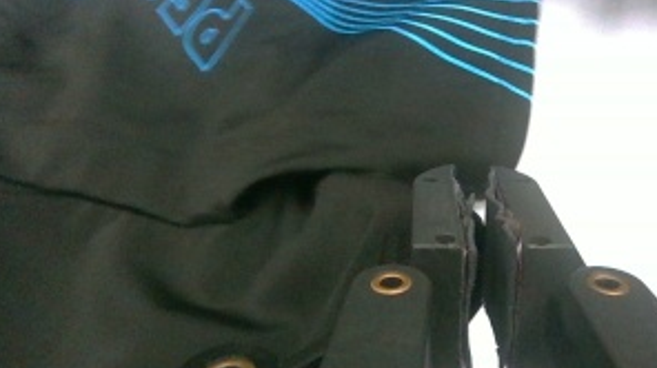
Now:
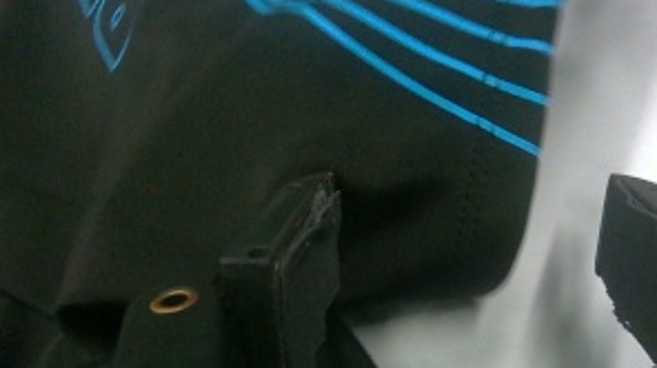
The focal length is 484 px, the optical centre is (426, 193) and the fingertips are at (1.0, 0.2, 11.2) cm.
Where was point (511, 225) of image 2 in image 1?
[520, 137]
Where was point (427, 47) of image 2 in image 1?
[470, 45]
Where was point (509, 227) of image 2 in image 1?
[519, 139]
